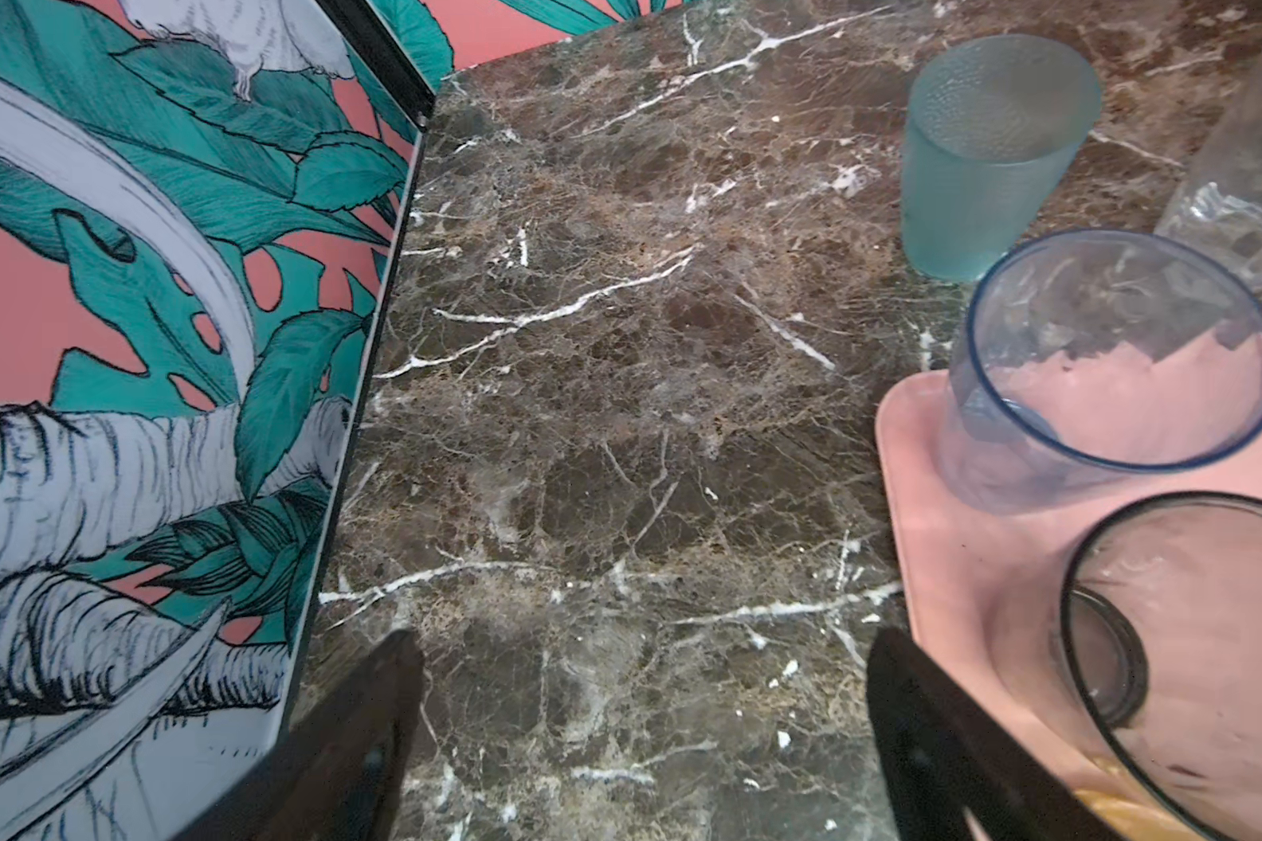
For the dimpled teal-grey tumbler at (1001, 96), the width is 77 mm.
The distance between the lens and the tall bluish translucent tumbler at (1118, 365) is 218 mm.
